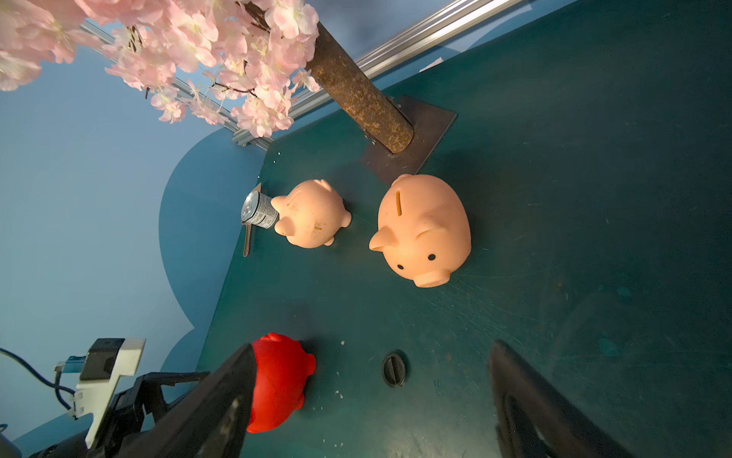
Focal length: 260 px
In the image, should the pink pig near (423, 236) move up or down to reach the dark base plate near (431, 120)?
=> Up
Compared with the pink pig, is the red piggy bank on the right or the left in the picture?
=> Left
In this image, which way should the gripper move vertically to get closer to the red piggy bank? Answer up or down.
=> Down
